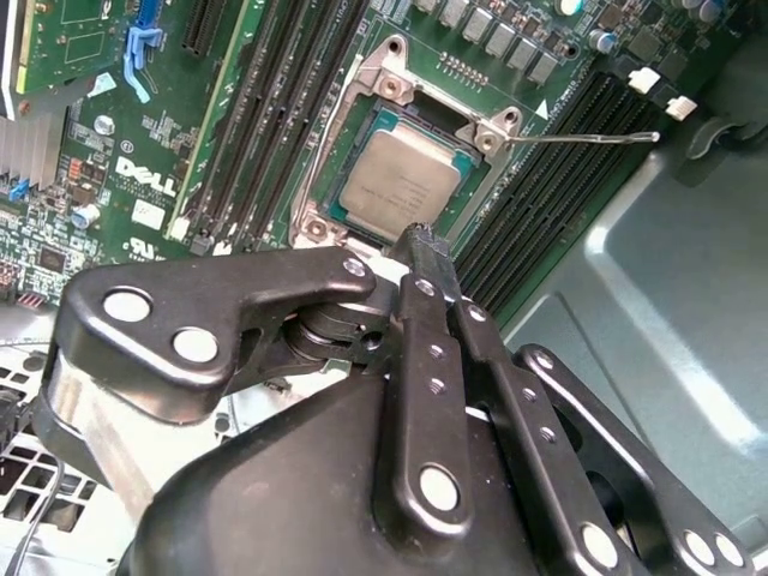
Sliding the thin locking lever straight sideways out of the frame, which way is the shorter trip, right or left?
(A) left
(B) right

B

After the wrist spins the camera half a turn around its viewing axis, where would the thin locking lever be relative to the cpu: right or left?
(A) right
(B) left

B

